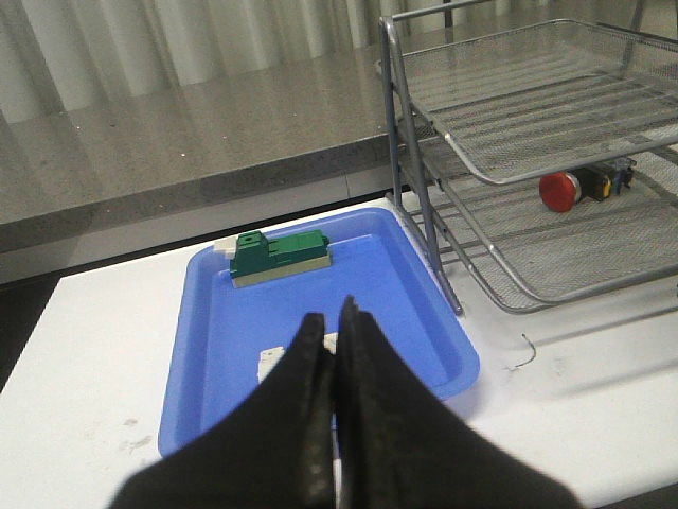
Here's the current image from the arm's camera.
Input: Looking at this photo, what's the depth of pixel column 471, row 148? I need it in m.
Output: About 0.47 m
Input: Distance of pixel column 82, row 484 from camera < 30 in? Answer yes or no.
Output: Yes
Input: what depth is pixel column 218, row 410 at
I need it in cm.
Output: About 45 cm
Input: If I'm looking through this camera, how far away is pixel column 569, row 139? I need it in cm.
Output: About 46 cm
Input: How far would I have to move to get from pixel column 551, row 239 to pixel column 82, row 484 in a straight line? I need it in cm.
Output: About 49 cm
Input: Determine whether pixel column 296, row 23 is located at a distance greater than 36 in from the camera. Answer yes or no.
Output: Yes
